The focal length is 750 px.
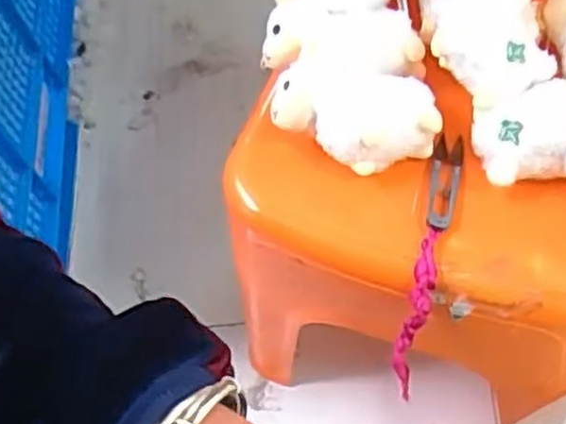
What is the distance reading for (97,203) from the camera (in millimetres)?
1023

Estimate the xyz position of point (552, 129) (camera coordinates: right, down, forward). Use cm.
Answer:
(19.4, -5.9, 53.2)

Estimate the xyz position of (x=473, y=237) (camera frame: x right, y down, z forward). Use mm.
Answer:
(140, 19, 537)

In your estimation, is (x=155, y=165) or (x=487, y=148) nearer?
(x=487, y=148)

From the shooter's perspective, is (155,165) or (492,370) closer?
(492,370)

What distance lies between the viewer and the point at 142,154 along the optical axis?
40.62 inches

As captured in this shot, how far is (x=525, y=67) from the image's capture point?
0.545 m

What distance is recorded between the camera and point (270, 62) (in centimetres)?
59.7

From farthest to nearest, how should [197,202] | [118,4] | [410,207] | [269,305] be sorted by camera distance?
[118,4] > [197,202] > [269,305] > [410,207]

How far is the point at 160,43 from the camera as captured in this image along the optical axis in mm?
1090

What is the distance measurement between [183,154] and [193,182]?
39 millimetres

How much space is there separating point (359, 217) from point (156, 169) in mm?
525

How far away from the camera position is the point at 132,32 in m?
1.116

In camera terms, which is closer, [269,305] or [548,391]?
[548,391]

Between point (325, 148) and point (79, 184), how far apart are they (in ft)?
1.781

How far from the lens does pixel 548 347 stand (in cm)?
52.0

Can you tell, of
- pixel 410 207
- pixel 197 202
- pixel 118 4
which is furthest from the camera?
pixel 118 4

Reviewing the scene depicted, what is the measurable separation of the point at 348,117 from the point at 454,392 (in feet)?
1.229

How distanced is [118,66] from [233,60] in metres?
0.158

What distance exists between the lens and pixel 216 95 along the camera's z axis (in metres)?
1.038

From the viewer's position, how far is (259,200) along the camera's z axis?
0.581 meters

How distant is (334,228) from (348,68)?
11.9 centimetres

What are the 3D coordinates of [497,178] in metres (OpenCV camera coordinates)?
(0.160, -0.025, 0.551)
